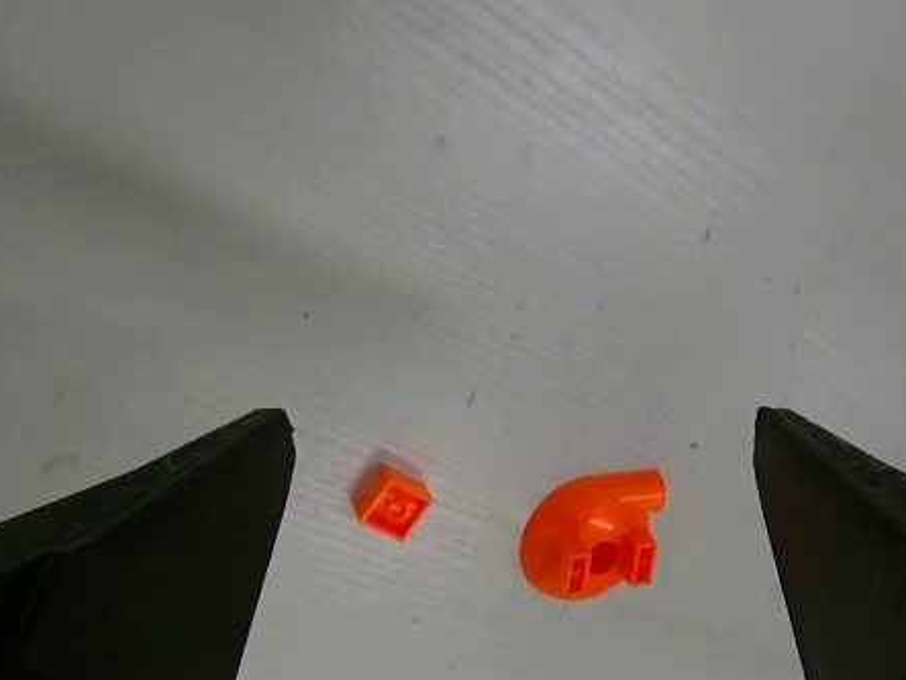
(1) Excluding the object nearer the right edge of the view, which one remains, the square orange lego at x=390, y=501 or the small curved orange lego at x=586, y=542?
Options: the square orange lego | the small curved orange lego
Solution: the square orange lego
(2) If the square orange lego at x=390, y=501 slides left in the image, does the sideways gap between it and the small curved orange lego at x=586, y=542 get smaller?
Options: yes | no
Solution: no
